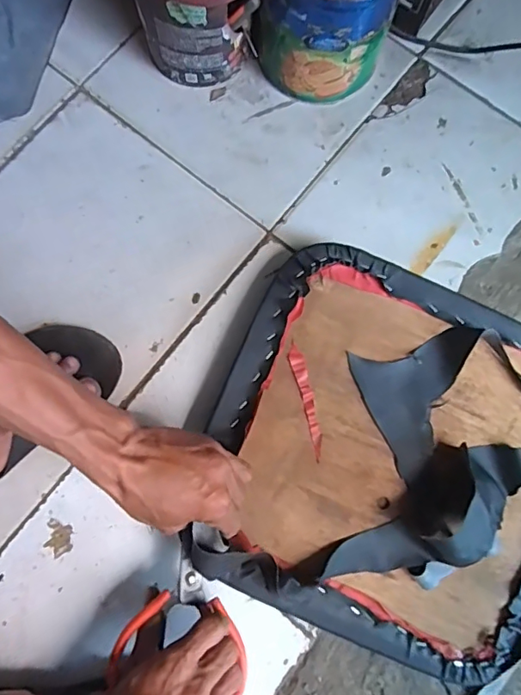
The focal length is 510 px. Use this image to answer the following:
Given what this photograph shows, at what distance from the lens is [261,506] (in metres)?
0.507

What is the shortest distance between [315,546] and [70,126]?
21.46 inches

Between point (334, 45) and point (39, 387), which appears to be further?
point (334, 45)

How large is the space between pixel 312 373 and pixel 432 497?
16.5 centimetres

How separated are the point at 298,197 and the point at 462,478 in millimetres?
344

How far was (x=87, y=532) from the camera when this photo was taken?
0.526 metres

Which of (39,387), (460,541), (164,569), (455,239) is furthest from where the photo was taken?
(455,239)

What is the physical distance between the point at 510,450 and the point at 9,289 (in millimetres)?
558

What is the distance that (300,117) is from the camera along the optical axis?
1.963 feet

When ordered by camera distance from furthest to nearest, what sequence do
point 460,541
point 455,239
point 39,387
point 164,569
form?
point 455,239, point 164,569, point 460,541, point 39,387

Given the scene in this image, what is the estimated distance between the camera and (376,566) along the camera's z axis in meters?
0.512

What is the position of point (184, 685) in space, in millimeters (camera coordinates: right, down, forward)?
(-61, 264, 421)

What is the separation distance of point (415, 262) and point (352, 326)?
0.122m

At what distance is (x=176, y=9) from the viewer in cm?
47.9

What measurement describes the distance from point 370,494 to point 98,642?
11.88 inches

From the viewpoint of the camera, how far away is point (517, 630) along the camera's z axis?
0.524 meters

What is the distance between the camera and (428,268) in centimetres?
58.1

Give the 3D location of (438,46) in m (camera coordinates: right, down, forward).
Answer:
(0.222, -0.375, 0.614)

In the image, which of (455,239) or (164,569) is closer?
(164,569)

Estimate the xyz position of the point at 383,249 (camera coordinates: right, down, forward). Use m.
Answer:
(0.139, -0.112, 0.578)

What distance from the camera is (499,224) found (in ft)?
1.939

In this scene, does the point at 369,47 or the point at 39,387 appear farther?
the point at 369,47

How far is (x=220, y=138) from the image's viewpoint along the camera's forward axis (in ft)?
1.945
